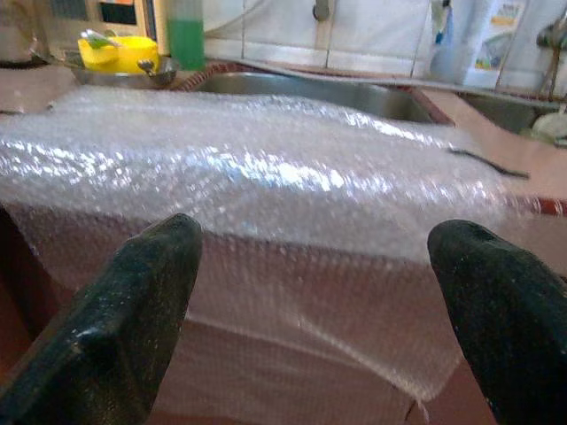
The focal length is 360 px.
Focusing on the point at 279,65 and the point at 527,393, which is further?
the point at 279,65

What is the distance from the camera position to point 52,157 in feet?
1.019

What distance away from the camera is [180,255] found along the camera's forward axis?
0.276 ft

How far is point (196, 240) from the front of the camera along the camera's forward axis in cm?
9.7

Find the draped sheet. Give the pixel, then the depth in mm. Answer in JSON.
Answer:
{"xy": [292, 187], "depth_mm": 302}

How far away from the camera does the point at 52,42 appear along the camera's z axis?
58.9 cm

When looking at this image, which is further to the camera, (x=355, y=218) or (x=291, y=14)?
(x=291, y=14)

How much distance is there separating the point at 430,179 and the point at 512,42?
2.127ft

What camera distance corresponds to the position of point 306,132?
34.9cm

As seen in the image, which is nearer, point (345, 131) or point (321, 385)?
point (345, 131)

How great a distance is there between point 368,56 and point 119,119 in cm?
60.8

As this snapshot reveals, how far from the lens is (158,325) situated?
0.070m

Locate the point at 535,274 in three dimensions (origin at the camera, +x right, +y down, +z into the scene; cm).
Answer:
(4.8, 1.2, 6.6)

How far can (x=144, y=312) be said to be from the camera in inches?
2.54

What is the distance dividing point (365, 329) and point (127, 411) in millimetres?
342

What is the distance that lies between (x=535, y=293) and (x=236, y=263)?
301mm

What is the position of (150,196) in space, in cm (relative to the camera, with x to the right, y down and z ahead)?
(-11.5, -1.2, 31.0)

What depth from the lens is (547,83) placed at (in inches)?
28.70
